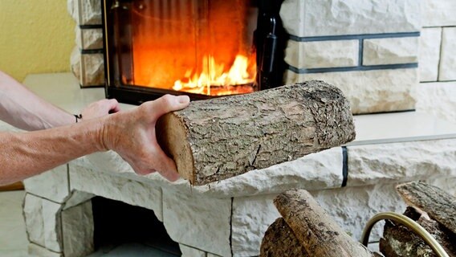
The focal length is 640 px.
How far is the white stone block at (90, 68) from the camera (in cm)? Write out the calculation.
Edges: (91, 53), (91, 86)
Actual span ≈ 11.9 cm
Span in pixels = 86 − 53 = 33 px
Distance from the camera = focal length × actual span ÷ span in pixels = 640 × 11.9 ÷ 33 = 230.8 cm
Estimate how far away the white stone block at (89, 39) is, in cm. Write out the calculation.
Edges: (75, 38), (102, 37)
Actual span ≈ 9.6 cm
Span in pixels = √((102 − 75)² + (38 − 37)²) = 27 px
Distance from the camera = focal length × actual span ÷ span in pixels = 640 × 9.6 ÷ 27 = 227.6 cm
